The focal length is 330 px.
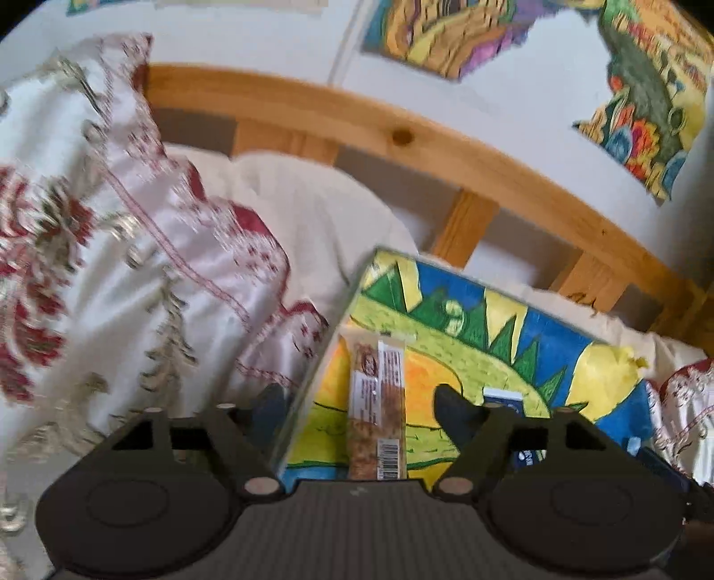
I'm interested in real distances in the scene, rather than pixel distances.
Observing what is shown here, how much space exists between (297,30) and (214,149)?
0.183m

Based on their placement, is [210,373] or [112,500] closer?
[112,500]

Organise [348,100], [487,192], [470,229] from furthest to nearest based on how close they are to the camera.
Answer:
[470,229] → [487,192] → [348,100]

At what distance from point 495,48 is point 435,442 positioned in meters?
0.436

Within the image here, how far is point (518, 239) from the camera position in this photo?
0.388 meters

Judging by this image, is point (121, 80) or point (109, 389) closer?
point (109, 389)

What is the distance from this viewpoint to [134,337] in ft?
0.567

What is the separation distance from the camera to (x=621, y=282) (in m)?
0.376

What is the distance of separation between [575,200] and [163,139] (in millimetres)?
512

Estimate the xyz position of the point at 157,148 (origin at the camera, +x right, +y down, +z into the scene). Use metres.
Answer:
(-0.200, -0.160, 0.255)

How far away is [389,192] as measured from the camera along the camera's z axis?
0.360 m

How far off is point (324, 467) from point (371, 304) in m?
0.157

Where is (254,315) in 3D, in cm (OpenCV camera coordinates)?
(-7.9, 0.4, 24.2)

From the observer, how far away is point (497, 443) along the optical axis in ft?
0.242

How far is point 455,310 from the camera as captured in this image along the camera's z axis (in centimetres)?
32.1

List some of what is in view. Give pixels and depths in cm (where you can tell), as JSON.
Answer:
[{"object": "wooden slatted headboard", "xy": [401, 130], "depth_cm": 30.4}, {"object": "clear wrapper", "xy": [376, 401]}]

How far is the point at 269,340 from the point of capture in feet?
0.856

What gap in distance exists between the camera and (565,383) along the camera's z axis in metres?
0.301
